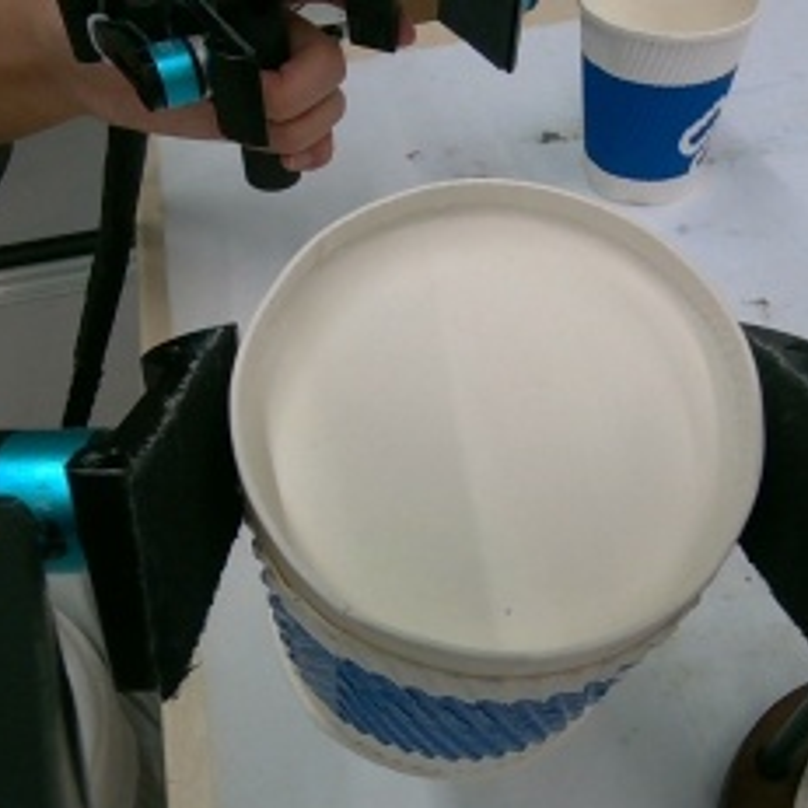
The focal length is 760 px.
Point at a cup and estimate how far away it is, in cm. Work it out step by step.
Position in the image: (494, 397)
Endpoints: (254, 527), (758, 406)
Size in pixels = √((758 − 254)² + (527 − 406)²) = 518 px
Real size ≈ 6.0 cm
Distance from the camera = focal length × real size ÷ size in pixels = 760 × 6.0 ÷ 518 = 8.8 cm
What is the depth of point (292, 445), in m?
0.090
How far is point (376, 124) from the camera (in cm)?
46.3
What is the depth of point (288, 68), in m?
0.267
